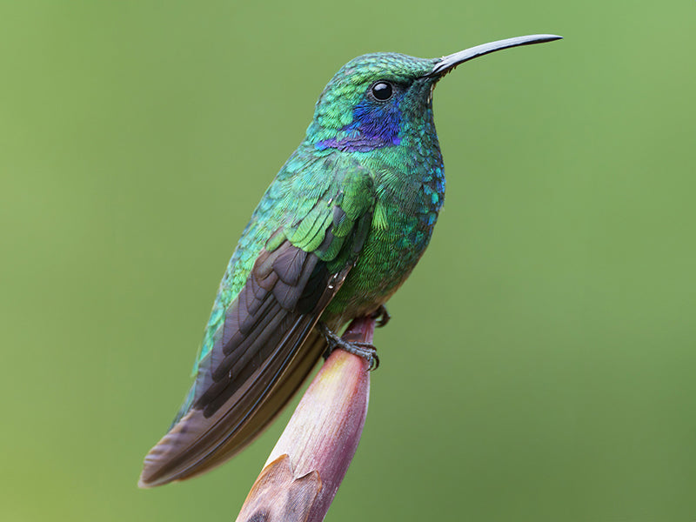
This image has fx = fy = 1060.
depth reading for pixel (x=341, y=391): 0.145 m
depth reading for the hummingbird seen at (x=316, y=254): 0.162 m
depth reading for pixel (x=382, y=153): 0.165 m
